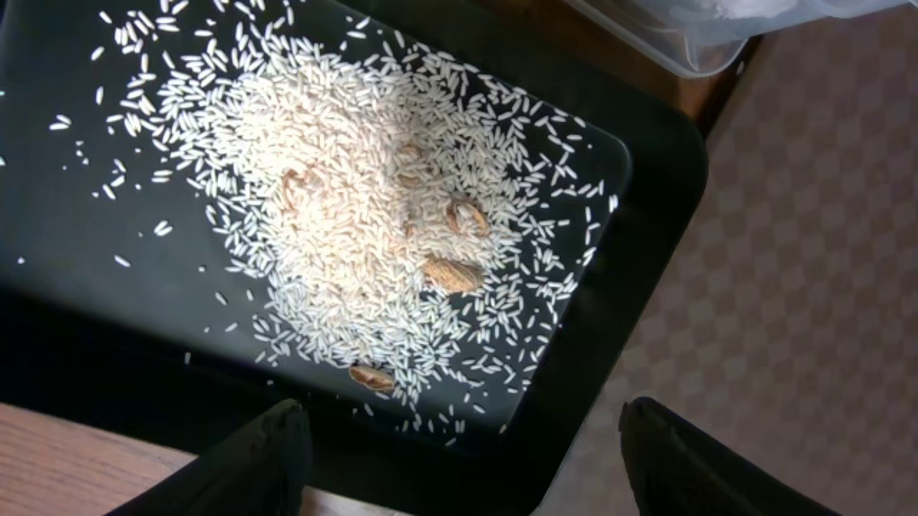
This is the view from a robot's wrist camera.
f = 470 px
**Question:** How far apart are the fingertips and the black tray at (91, 371)?
(A) 17.0 cm (B) 8.3 cm (C) 4.0 cm (D) 34.8 cm
**Answer:** (A) 17.0 cm

